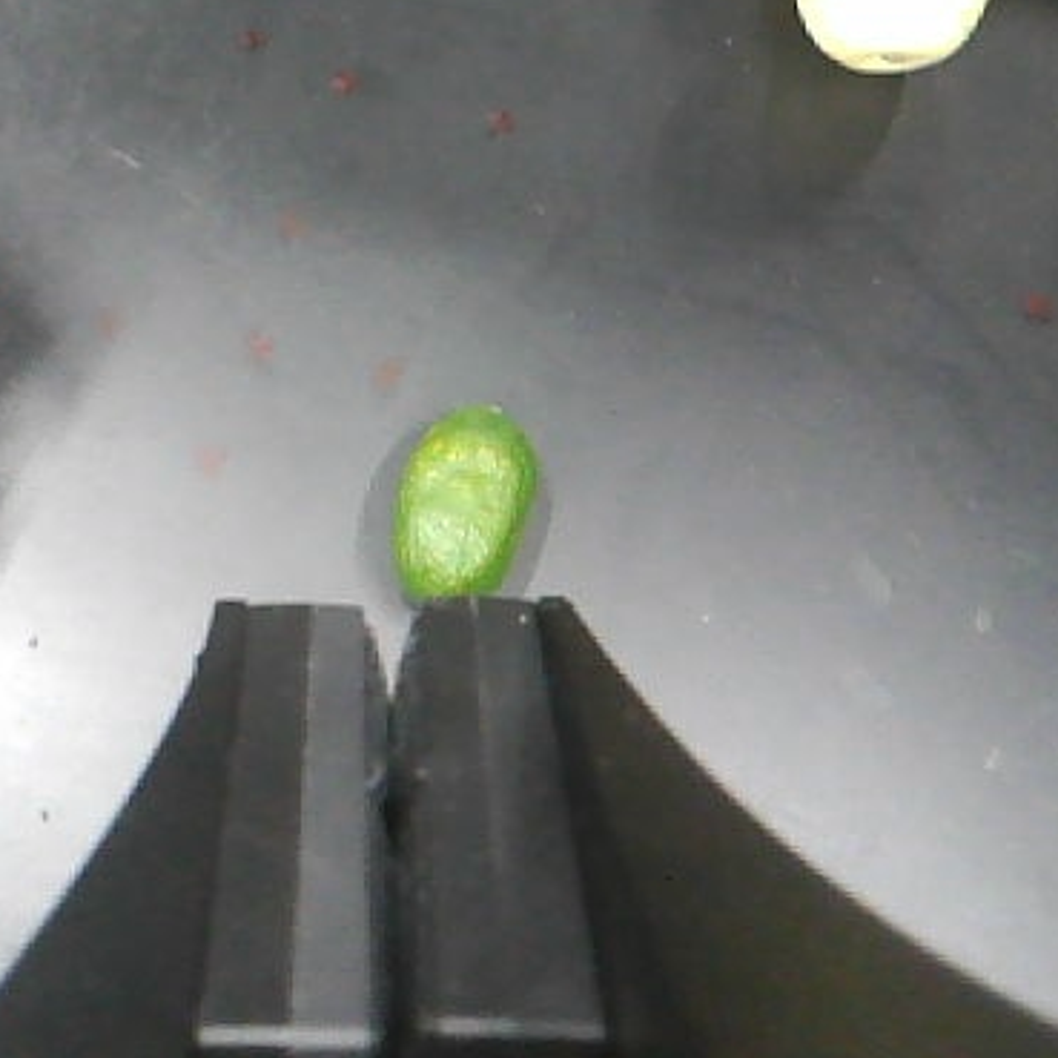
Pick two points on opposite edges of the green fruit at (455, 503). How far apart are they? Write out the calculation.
Physical size: about 5.5 cm
Edge pixels: (394, 503), (537, 503)
Size in the image = 537 - 394 = 143 px
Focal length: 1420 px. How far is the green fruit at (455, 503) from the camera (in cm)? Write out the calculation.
Distance = focal length * physical size / size in the image = 1420 * 5.5 / 143 = 54.6 cm
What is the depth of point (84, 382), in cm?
59.3
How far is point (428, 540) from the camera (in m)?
0.53
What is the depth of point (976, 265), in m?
0.64
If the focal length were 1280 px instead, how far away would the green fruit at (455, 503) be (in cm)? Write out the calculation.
Distance = focal length * physical size / size in the image = 1280 * 5.5 / 143 = 49.2 cm
